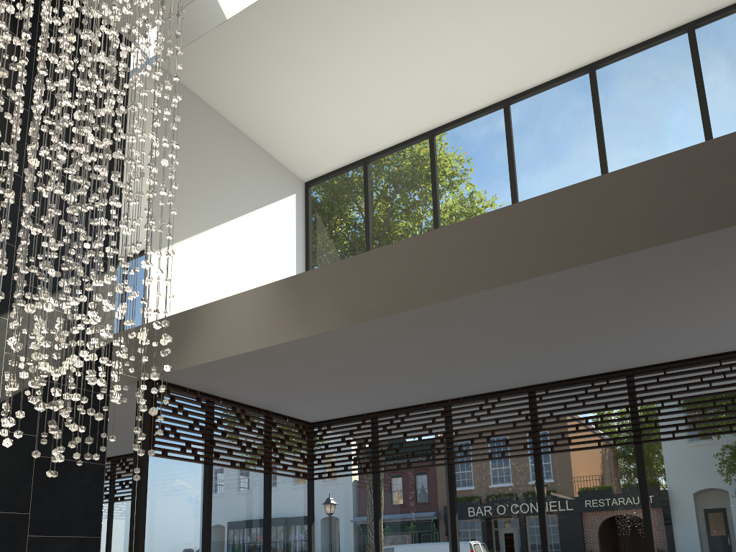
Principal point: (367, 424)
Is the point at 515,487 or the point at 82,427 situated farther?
the point at 515,487

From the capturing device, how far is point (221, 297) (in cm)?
624

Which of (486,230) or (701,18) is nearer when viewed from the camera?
(486,230)

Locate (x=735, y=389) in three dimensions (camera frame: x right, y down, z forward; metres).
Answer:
(2.95, -0.29, 4.97)

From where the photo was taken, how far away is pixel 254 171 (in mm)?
6976

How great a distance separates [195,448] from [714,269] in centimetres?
418

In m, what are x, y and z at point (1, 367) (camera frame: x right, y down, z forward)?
(-2.52, -0.39, 4.25)

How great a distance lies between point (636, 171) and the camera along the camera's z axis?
3341mm

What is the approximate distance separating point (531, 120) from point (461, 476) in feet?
12.2

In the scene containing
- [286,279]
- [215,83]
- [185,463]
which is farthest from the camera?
[215,83]

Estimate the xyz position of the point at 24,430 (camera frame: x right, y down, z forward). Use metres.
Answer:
(-2.40, 0.04, 4.33)

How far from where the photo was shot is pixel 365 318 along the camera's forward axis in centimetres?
413

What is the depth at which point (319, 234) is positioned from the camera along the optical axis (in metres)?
7.60

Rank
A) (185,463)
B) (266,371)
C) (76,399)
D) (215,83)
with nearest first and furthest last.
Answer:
(76,399) → (266,371) → (185,463) → (215,83)

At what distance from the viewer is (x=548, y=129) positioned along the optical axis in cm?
622

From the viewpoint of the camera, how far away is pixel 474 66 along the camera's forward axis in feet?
19.9

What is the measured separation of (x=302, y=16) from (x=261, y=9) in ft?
1.19

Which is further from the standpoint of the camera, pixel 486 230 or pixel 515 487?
pixel 515 487

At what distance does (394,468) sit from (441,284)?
2.88 meters

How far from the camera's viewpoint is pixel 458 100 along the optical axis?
6.51 metres

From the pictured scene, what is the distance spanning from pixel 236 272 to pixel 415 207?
2.12 meters

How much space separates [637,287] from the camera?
3719 mm

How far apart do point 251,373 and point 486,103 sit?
3.97 metres
